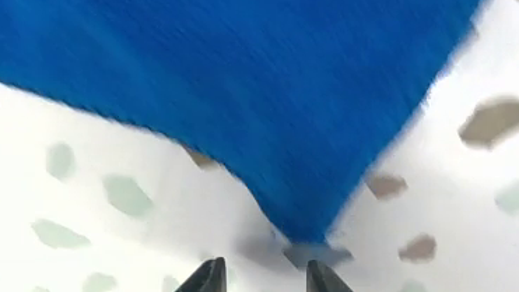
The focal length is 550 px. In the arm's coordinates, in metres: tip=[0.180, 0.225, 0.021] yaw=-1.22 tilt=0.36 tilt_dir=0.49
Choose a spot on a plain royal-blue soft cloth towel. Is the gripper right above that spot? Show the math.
Plain royal-blue soft cloth towel: pixel (263, 14)
Where the gripper would land: (267, 245)
Gap right in the picture ≈ 0.000 m
Gap up in the picture ≈ 0.067 m
Picture right, in the arm's axes = (cos(yaw), sin(yaw)) = (cos(-1.22), sin(-1.22)) = (0.344, -0.939)
Picture up, in the arm's axes = (-sin(yaw), cos(yaw)) = (0.939, 0.344)
Move = gap right × picture right + gap up × picture up = 0.000 × (0.344, -0.939) + 0.067 × (0.939, 0.344) = (0.063, 0.023) m
Goal = tip + move = (0.180, 0.225) + (0.063, 0.023) = (0.243, 0.248) m
Length of the move = √(0.063² + 0.023²) = 0.067 m
Lined up (within 0.02 m)? 0.067 ≥ 0.02, so no
